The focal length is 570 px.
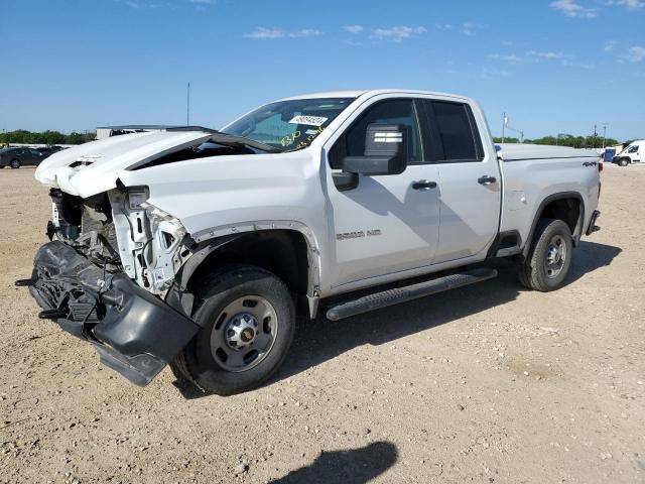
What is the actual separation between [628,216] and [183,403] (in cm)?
1201

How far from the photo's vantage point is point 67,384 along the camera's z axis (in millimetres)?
3949

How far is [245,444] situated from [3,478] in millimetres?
1251

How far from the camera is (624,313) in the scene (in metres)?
5.87

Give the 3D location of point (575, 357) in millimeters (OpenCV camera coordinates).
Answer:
(2097, 955, 4734)

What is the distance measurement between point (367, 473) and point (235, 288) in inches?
54.1

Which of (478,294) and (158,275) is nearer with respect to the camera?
(158,275)

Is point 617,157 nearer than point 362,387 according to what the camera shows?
No

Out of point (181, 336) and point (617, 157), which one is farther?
point (617, 157)

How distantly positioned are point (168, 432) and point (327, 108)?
2.66 meters

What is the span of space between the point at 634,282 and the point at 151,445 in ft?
20.1

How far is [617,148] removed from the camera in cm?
6194

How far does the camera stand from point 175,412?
3643 mm

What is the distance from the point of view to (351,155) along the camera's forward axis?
4227 mm

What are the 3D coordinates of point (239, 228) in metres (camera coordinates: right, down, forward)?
(-0.52, -0.09, 3.60)

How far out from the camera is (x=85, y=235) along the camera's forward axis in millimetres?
4285

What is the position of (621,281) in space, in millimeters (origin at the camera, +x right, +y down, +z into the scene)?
(3700, 493, 7086)

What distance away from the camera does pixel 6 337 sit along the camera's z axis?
15.3 ft

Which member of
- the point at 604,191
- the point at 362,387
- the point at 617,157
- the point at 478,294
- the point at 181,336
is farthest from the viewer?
the point at 617,157

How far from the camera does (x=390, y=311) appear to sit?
5.73 m

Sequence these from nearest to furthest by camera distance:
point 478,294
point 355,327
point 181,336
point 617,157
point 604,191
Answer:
point 181,336 < point 355,327 < point 478,294 < point 604,191 < point 617,157

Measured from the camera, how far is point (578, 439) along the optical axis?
3.50m

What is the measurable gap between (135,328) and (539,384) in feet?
9.48
